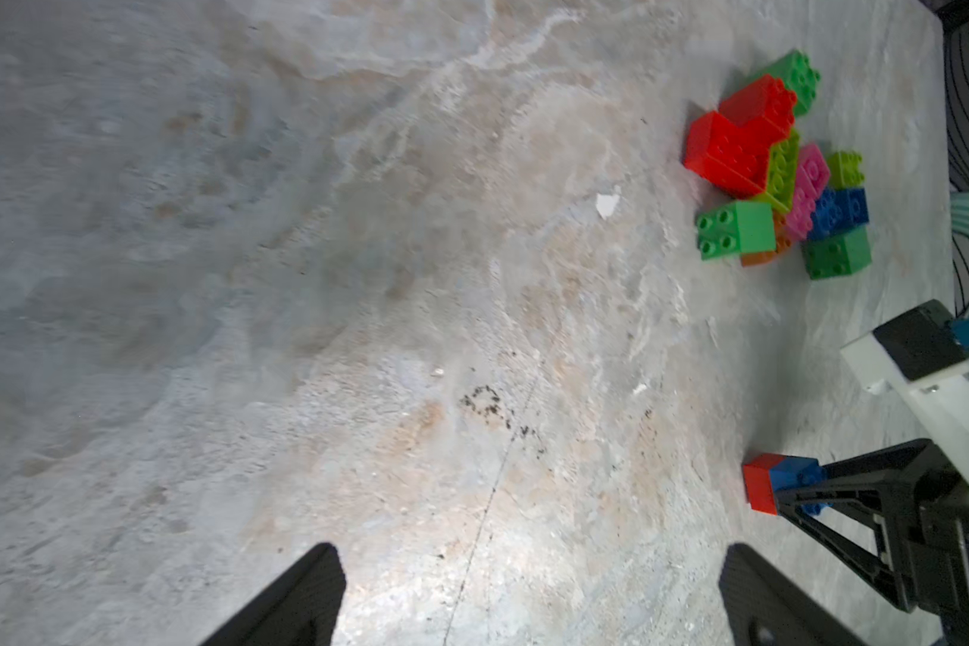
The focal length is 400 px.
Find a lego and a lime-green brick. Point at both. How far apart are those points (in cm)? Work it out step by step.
Lego: pixel (727, 155), depth ≈ 27.9 cm
Lime-green brick: pixel (735, 230), depth ≈ 27.0 cm
Offset in the image plane ≈ 5.1 cm
Depth offset = 27.9 − 27.0 = 0.9 cm
Straight-line distance = √(offset in the image plane² + depth offset²) = √(5.1² + 0.9²) = 5.2 cm
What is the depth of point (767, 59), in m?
0.350
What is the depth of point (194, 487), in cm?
15.2
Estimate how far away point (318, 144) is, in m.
0.177
